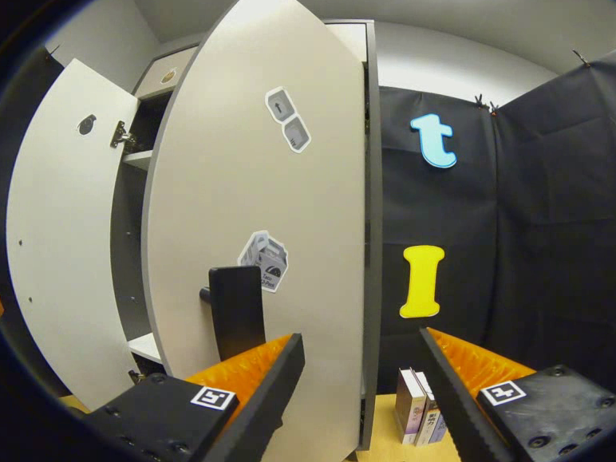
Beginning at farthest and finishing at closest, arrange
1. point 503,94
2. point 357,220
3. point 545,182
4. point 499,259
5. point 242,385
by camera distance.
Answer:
1. point 503,94
2. point 499,259
3. point 545,182
4. point 357,220
5. point 242,385

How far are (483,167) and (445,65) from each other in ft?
2.556

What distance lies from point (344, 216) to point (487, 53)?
1905 millimetres

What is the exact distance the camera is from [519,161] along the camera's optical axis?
73.5cm

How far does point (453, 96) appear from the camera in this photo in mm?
958

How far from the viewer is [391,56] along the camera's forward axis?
1050 mm

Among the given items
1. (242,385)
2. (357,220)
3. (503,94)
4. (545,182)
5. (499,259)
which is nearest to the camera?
(242,385)

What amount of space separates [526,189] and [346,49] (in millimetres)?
894

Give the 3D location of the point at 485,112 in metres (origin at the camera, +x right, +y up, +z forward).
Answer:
(0.848, 0.670, 0.901)

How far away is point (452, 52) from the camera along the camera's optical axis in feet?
3.345

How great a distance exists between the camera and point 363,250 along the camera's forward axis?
310 mm

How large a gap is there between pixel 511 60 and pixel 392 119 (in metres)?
1.376

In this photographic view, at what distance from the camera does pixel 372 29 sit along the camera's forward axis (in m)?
0.328

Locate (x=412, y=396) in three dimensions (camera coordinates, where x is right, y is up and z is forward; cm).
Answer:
(19.5, -39.9, 39.7)

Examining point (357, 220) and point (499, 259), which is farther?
point (499, 259)

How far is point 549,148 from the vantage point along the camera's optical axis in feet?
1.879

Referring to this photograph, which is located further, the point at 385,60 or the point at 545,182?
the point at 385,60

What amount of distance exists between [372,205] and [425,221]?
675 mm

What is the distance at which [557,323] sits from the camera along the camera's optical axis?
49.1cm

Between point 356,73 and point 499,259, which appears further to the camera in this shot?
point 499,259

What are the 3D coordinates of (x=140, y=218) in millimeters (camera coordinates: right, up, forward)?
(-390, 27, 497)

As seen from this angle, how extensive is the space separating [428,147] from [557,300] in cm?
83.8

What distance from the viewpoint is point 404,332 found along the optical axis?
86.4 centimetres
